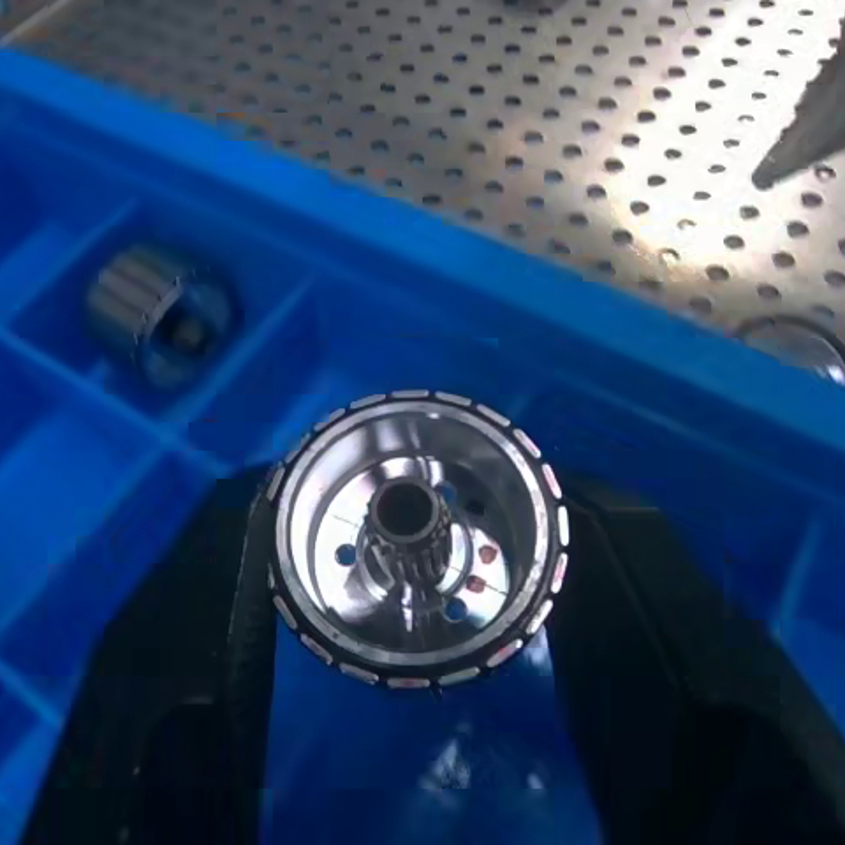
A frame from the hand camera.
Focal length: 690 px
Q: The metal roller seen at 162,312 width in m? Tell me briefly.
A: 0.035 m wide.
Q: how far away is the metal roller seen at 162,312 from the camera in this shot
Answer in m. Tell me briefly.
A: Around 0.172 m.
